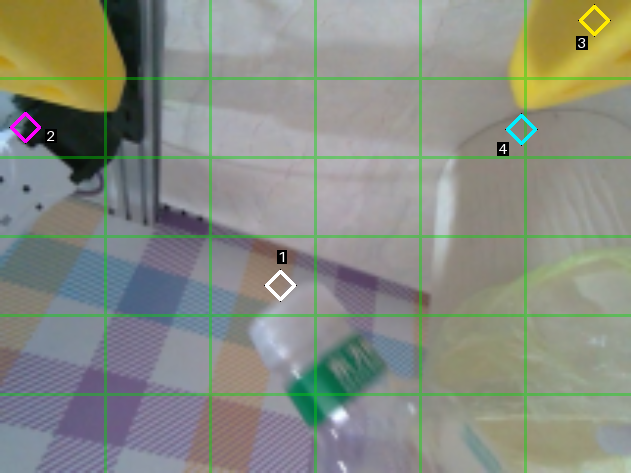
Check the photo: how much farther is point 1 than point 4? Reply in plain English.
My estimate is 336 mm.
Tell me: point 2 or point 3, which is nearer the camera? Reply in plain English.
Point 3, it seems.
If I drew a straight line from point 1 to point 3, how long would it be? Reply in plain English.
The distance is about 678 mm.
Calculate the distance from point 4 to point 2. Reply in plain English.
Straight line: 449 mm.
